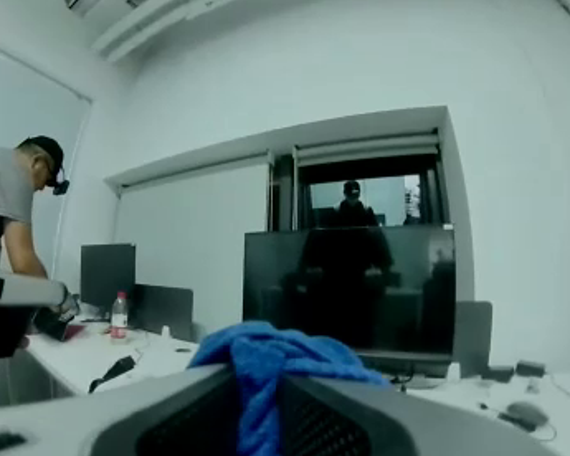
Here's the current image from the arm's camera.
farther target (the monitor at column 351, row 285, the spot at pixel column 146, row 55) - the spot at pixel column 146, row 55
the spot at pixel column 410, row 40 distance from lens - 1.03 m
the spot at pixel column 331, row 210 observed depth - 1.31 m
the spot at pixel column 228, row 98 vs the spot at pixel column 121, row 184 farther - the spot at pixel column 121, row 184
closest to lens, the spot at pixel column 66, row 367 or the spot at pixel column 370, row 218 - the spot at pixel column 66, row 367
3D distance between the spot at pixel column 146, row 55 and the monitor at column 351, row 285 - 2.67 m
